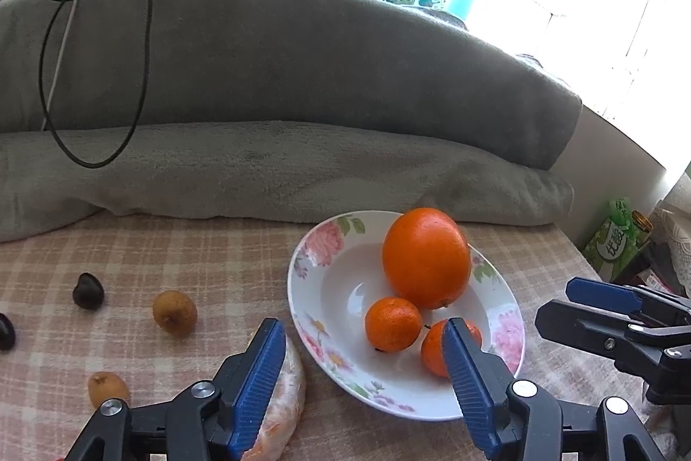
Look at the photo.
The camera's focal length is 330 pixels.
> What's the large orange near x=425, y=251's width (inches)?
About 2.4 inches, judging by the image.
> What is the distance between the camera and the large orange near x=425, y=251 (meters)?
That's 0.221 meters.
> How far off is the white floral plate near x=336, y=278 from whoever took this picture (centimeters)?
Maybe 23.9 centimeters.
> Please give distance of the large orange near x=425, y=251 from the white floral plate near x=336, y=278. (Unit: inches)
About 2.6 inches apart.
